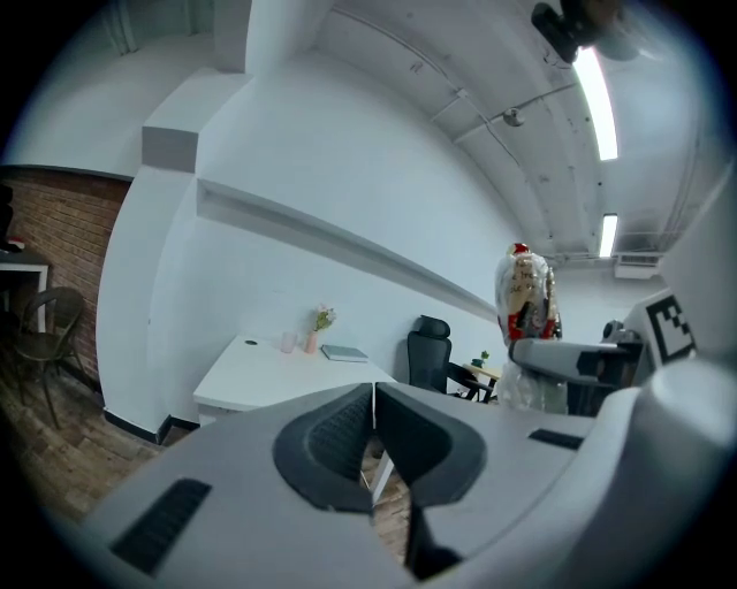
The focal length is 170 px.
**Question:** Can you measure the surface at (265, 188) to the surface at (238, 285) in cm? A rough figure will do.
**Answer:** 53 cm.

**Question:** Estimate the camera's range to the surface at (265, 188). Measure in cm. A rough figure will do.
**Answer:** 71 cm.

**Question:** Which of the surface at (238, 285) or the surface at (433, 285) is the shorter distance from the camera?
**Answer:** The surface at (238, 285).

